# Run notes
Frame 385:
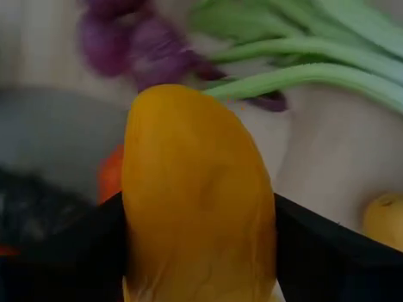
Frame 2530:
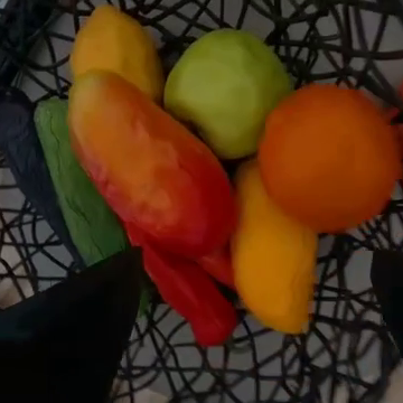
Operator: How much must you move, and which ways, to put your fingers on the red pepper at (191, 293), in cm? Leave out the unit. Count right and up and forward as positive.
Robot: (-3.7, -8.0, 10.7)
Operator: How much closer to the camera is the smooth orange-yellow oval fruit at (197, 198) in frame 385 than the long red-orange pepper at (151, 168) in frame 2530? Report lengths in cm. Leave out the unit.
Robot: 10.8
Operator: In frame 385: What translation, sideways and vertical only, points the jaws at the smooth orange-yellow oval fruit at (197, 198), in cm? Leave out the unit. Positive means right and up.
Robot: (-0.3, 1.7)
